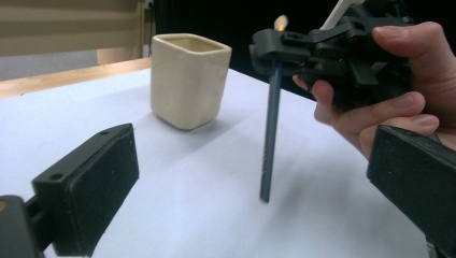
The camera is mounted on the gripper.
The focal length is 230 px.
Q1. I'm curious how wide the cup at x=190, y=57 is. Roughly is fine. Reply in plain English.
A1. 10 centimetres

Q2. Tell me how far into the scene the cup at x=190, y=57 sits, measured from the camera. Roughly is fine. Reply in plain English.
A2. Maybe 26 centimetres.

